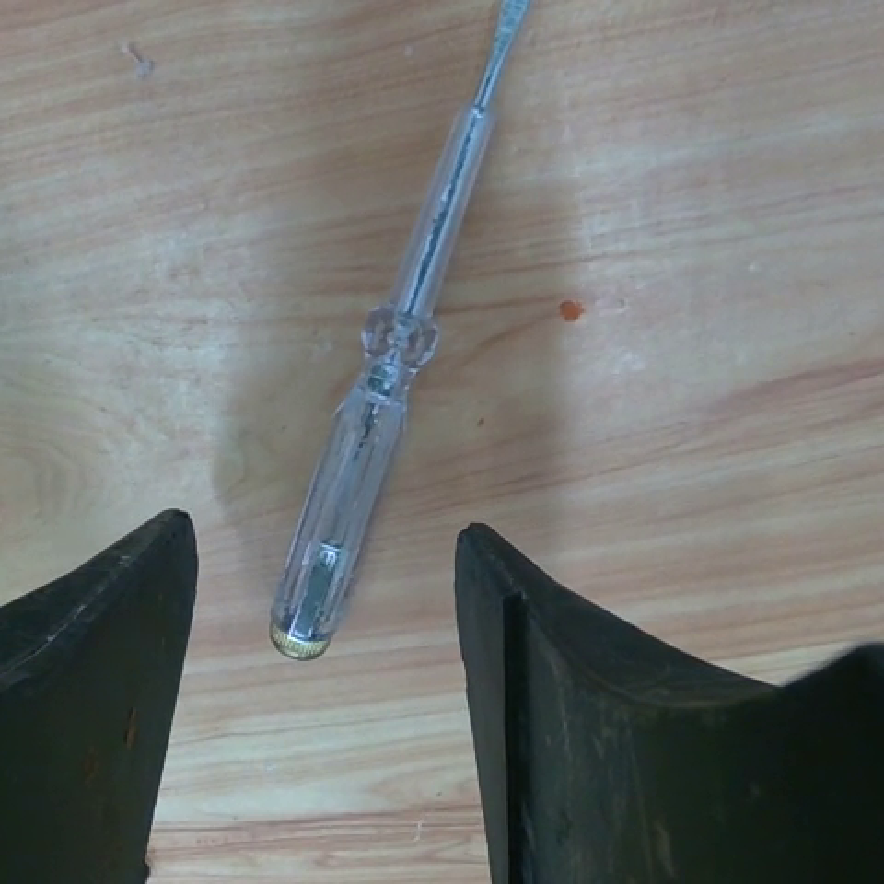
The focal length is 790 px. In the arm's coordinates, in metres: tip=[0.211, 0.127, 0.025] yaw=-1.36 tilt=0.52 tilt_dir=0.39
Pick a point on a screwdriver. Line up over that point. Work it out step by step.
Screwdriver: at (402, 326)
Going straight down, the gripper lands at: (324, 524)
Error right in the picture ≈ 0.015 m
Error up in the picture ≈ 0.038 m
Picture right, in the arm's axes = (cos(yaw), sin(yaw)) = (cos(-1.36), sin(-1.36)) = (0.209, -0.978)
Picture up, in the arm's axes = (-sin(yaw), cos(yaw)) = (0.978, 0.209)
Move = error right × picture right + error up × picture up = 0.015 × (0.209, -0.978) + 0.038 × (0.978, 0.209) = (0.040, -0.007) m
Goal = tip + move = (0.211, 0.127) + (0.040, -0.007) = (0.251, 0.120) m
Length of the move = √(0.040² + (-0.007)²) = 0.041 m
Lined up before the move (within 0.02 m)? 0.041 ≥ 0.02, so no
